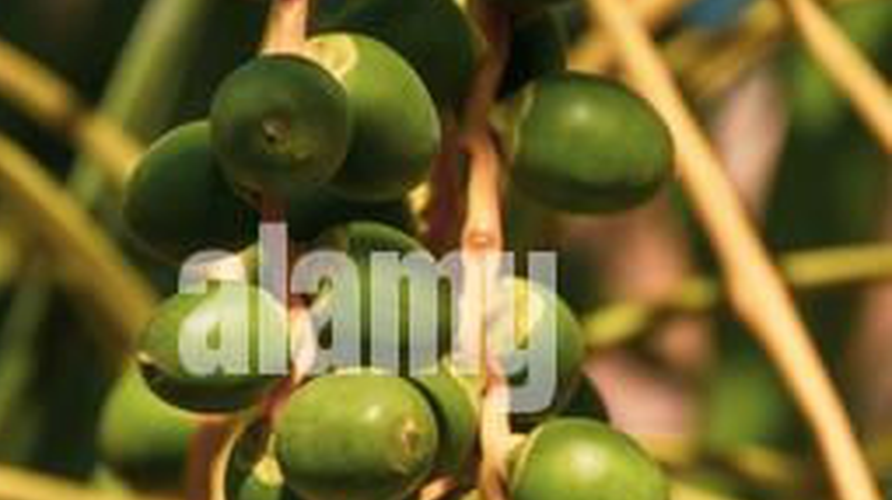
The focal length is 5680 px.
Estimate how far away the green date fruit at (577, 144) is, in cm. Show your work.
Endpoints: (504, 145), (673, 145)
True size ≈ 2.3 cm
Size in pixels = 673 - 504 = 169 px
Depth = focal length * true size / size in pixels = 5680 * 2.3 / 169 = 77.3 cm
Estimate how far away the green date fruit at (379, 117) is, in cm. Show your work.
Endpoints: (351, 33), (389, 203)
True size ≈ 2.3 cm
Size in pixels = sqrt((389 - 351)^2 + (203 - 33)^2) = 174 px
Depth = focal length * true size / size in pixels = 5680 * 2.3 / 174 = 75.1 cm
